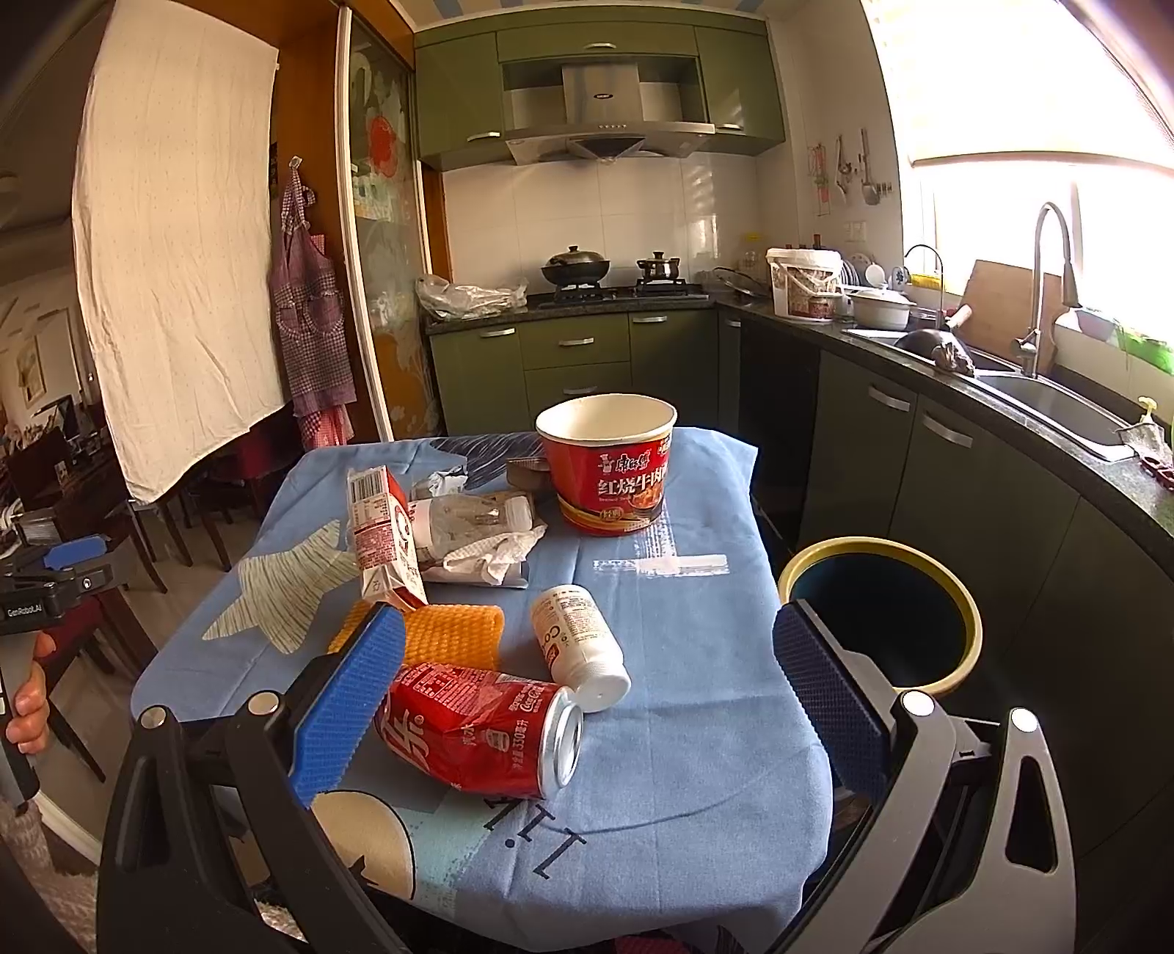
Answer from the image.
For a 3 cm opening, is the white bottle @ <580, 646> narrow enough? True or false?
False.

Measure the white bottle @ <580, 646> to the yellow-rimmed bin @ <881, 610>, straight line.
About 40.2 cm.

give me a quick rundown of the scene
A kitchen with green cabinets, a stove and range hood at the back, and a sink under a bright window on the right. In front is a table with a blue cloth, covered in empty packaging such as a can, a carton, bottles and a noodle tub. An open gripper with blue pads reaches in from the bottom, and a bin stands to the right of the table.

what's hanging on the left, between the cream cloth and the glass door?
a checked apron

need width of the red noodle bowl @ <610, 467>
About 11.0 cm.

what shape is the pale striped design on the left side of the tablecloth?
a star

